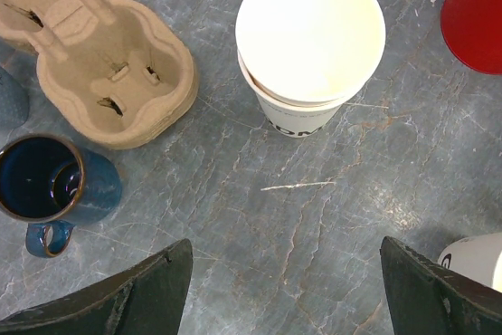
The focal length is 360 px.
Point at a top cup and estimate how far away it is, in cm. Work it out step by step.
Pixel: (312, 38)
Edges: (237, 44), (383, 44)
Apparent size = 383 − 237 = 146 px
True size ≈ 8.6 cm
Depth = focal length × true size ÷ apparent size = 360 × 8.6 ÷ 146 = 21.2 cm
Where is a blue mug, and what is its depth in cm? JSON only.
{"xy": [54, 185], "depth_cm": 29.8}
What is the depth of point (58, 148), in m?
0.266
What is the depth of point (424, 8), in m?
0.351
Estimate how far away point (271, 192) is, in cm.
32.9
